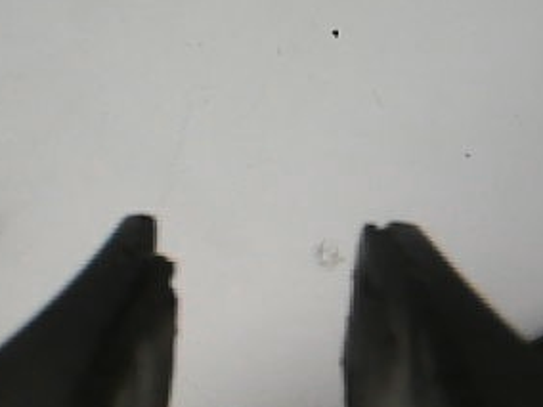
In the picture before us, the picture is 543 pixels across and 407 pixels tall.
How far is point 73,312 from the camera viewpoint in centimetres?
9.6

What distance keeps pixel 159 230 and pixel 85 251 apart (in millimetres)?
26

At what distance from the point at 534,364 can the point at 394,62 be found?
25.6 centimetres

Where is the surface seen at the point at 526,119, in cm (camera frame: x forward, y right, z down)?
(33.5, 9.1, -3.0)

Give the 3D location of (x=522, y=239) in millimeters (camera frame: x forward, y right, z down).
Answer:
(328, 86, 12)

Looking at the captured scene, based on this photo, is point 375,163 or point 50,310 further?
point 375,163

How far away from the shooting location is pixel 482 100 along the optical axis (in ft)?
1.10

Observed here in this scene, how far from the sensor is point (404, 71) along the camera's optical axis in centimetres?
33.7

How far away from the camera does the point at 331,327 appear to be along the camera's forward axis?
0.32 metres

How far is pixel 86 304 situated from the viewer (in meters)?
0.10

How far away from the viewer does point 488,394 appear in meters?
0.08

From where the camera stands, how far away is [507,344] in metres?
0.09

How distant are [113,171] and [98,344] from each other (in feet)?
0.81

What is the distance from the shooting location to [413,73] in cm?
33.7

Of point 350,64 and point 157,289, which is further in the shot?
point 350,64

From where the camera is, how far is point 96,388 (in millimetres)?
85

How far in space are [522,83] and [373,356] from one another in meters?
0.24

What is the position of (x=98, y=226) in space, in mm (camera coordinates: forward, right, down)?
(328, -60, 8)

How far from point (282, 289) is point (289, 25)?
0.10 metres

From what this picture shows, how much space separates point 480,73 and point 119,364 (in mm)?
268
